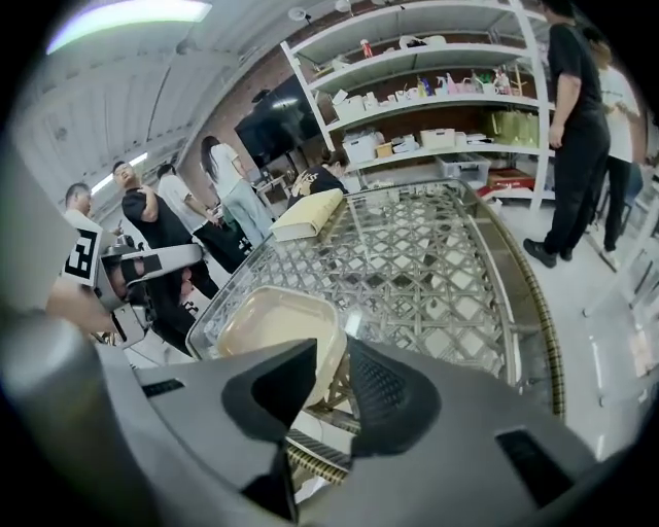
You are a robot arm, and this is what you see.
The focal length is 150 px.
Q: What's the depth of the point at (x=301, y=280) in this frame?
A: Maybe 294 mm.
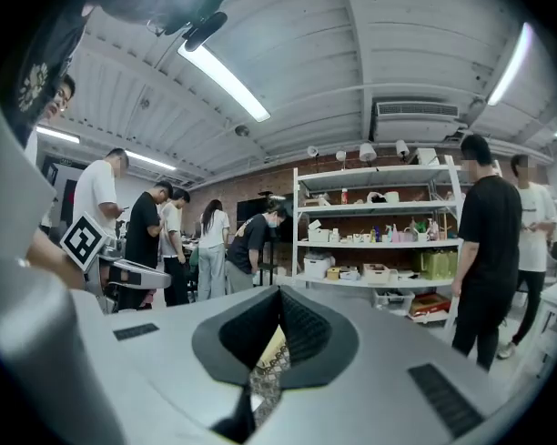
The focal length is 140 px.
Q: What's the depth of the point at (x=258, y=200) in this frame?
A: Maybe 2151 mm.
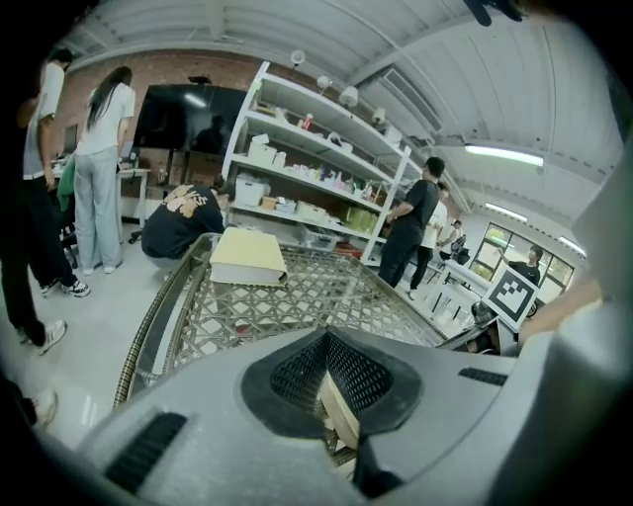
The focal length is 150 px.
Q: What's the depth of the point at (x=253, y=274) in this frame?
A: Maybe 282 mm.
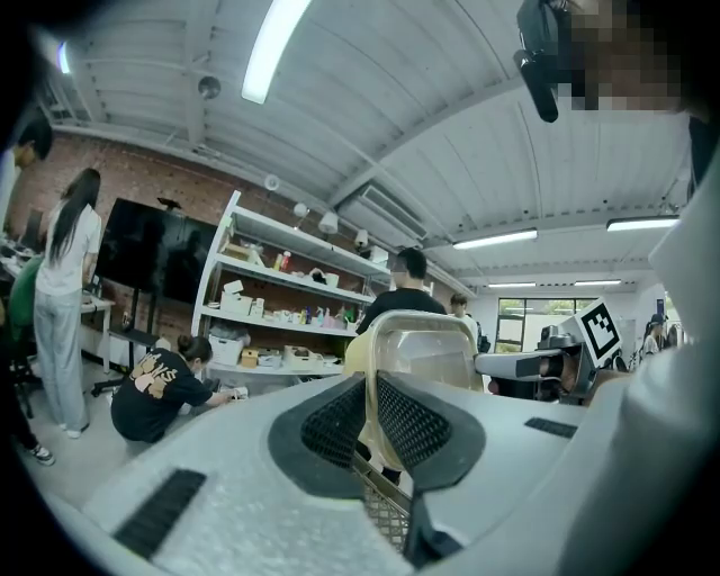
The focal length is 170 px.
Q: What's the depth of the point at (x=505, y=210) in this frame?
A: Maybe 1768 mm.
